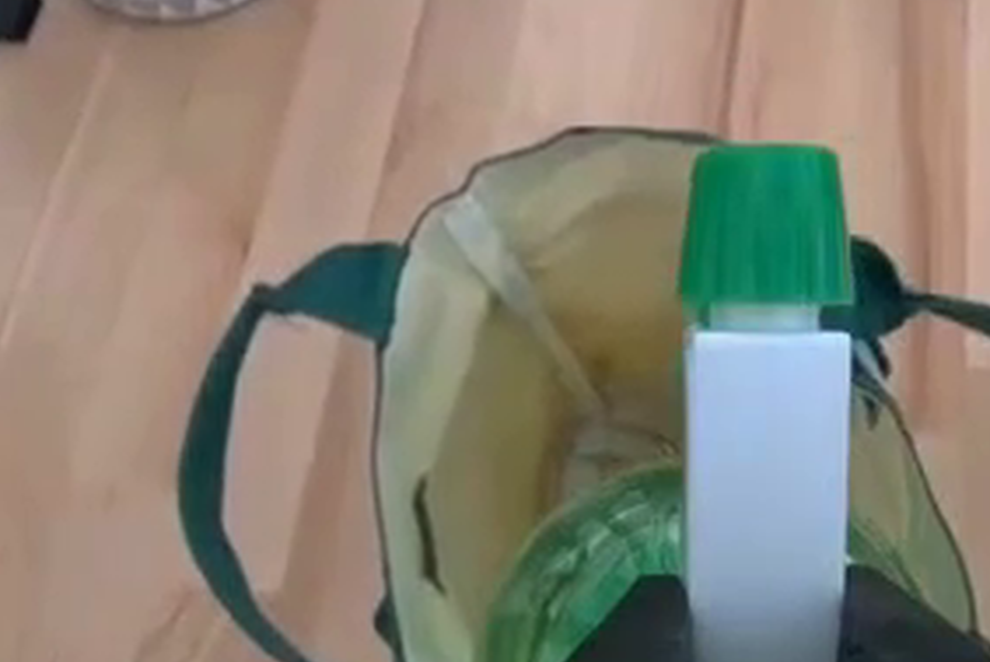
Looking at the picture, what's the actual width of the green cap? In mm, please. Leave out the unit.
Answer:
13
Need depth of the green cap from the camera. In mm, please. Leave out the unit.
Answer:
96
